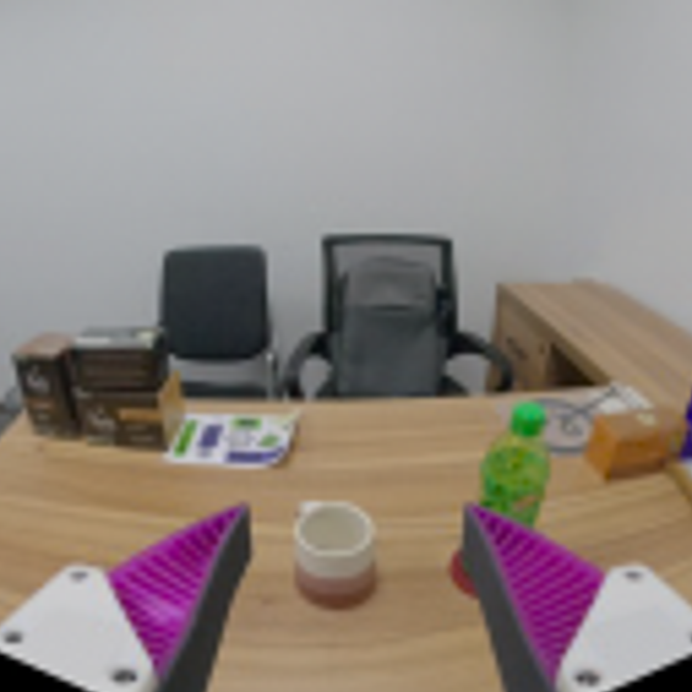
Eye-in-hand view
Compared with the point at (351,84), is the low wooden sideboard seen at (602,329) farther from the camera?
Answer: nope
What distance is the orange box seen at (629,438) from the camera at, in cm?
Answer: 54.8
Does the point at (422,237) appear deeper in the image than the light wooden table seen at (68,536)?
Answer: yep
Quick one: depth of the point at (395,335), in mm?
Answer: 1340
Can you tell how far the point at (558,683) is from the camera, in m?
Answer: 0.060
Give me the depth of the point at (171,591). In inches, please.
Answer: 3.7
